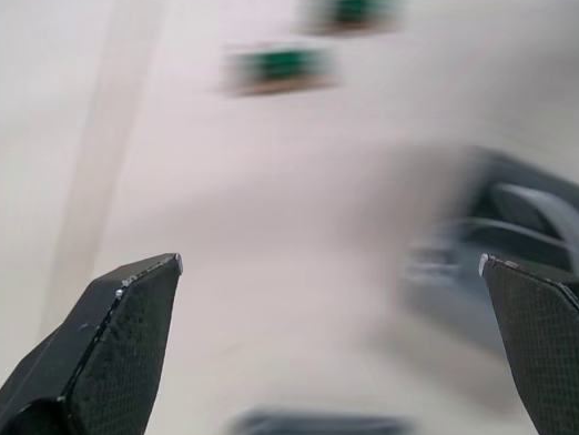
How much distance separates the camera from the spot at column 544, row 385? (Unit: cm) Use a full sentence. As far as I can tell, the spot at column 544, row 385 is 7.7cm from the camera.
How much distance separates the camera from the spot at column 110, row 300? (Unit: cm) Use a full sentence. As far as I can tell, the spot at column 110, row 300 is 7.0cm from the camera.
How much distance separates the camera from the spot at column 559, row 432? (Unit: cm) Use a full sentence. As far as I can tell, the spot at column 559, row 432 is 7.2cm from the camera.
How much distance separates the camera from the spot at column 140, row 263? (Unit: cm) Use a full sentence. As far as I can tell, the spot at column 140, row 263 is 9.1cm from the camera.
How much distance separates the camera from the spot at column 570, row 193? (Unit: cm) Use a full sentence. As far as I can tell, the spot at column 570, row 193 is 18.0cm from the camera.
